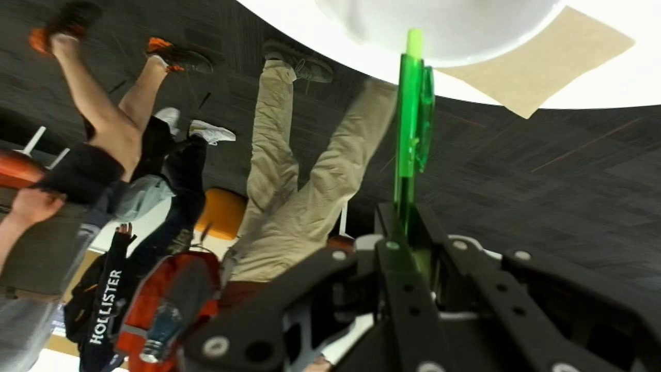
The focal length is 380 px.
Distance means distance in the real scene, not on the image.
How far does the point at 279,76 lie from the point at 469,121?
0.90 meters

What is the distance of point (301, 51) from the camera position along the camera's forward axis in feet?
5.21

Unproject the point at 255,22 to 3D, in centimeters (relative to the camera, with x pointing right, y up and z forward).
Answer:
(-30.9, 65.1, 149.9)

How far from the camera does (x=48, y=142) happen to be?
407.1cm

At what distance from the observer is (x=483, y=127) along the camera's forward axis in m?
1.79

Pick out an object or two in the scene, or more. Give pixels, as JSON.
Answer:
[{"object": "green pen", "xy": [410, 104]}]

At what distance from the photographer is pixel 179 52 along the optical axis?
1831mm

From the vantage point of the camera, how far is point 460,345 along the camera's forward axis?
8.6 centimetres

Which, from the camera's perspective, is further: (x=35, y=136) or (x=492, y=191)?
(x=35, y=136)

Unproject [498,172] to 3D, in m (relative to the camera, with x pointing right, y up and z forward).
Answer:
(0.960, 0.086, 2.208)

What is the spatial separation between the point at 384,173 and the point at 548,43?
2.40 meters

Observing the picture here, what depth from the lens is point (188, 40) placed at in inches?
68.03

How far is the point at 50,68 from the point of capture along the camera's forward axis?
7.834 feet

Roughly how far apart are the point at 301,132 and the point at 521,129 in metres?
1.24

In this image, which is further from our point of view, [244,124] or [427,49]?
[244,124]

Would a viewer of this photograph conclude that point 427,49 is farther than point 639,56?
No

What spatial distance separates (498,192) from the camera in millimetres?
2493

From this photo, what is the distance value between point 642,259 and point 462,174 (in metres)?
1.90
